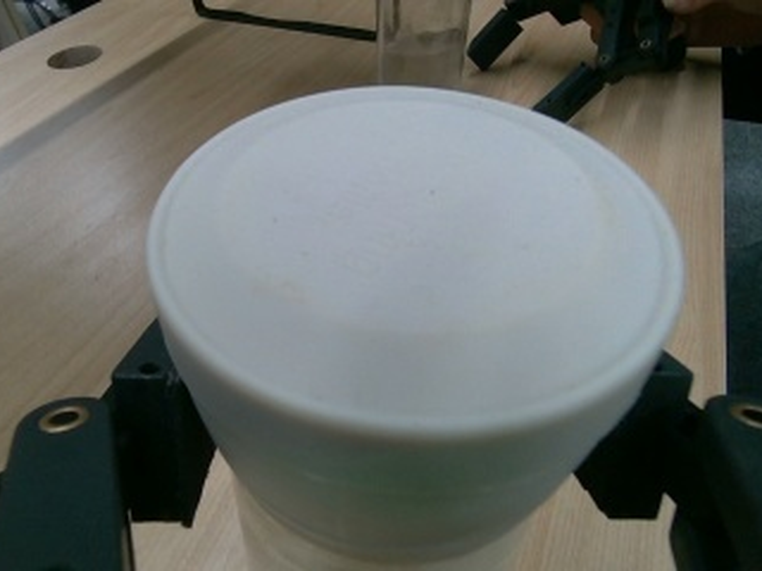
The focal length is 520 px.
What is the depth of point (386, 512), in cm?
6.1
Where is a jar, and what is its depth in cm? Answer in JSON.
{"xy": [413, 322], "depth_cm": 5.7}
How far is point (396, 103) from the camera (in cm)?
8.5
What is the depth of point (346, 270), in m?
0.062
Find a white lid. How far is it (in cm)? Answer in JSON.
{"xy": [413, 260], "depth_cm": 6.3}
